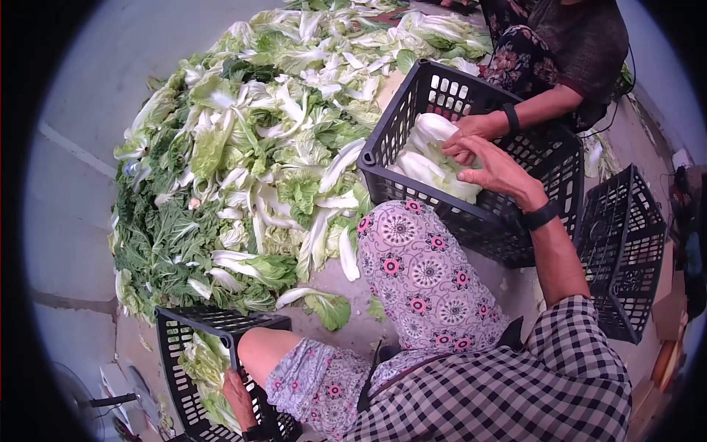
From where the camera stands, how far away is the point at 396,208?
29.1 cm

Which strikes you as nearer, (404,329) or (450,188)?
(404,329)

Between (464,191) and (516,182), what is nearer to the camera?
(516,182)

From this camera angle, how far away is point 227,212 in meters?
0.57

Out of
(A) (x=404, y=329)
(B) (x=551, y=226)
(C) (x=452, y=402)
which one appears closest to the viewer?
(C) (x=452, y=402)

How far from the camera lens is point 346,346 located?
23.69 inches

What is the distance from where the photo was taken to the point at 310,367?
0.34m

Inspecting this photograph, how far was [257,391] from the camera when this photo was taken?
15.43 inches

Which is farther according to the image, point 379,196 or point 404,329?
point 379,196

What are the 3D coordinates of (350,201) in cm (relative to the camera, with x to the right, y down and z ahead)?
(-6.4, -6.9, 64.9)

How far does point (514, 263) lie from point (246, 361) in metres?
0.70

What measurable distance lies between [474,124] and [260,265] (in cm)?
64.0

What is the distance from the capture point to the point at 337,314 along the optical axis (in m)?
0.61

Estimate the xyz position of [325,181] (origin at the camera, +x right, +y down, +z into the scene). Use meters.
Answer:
(-0.133, -0.125, 0.629)

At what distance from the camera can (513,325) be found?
0.954ft

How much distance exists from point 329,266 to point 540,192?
22.12 inches

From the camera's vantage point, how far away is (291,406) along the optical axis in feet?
0.94

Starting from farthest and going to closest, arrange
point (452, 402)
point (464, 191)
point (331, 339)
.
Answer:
point (331, 339) > point (464, 191) > point (452, 402)

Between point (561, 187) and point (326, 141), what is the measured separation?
66.4 centimetres

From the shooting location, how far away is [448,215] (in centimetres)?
45.8

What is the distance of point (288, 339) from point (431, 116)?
563mm

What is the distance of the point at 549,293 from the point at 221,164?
82.4 cm

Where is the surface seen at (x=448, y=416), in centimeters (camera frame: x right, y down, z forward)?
(8.0, 20.1, 16.4)
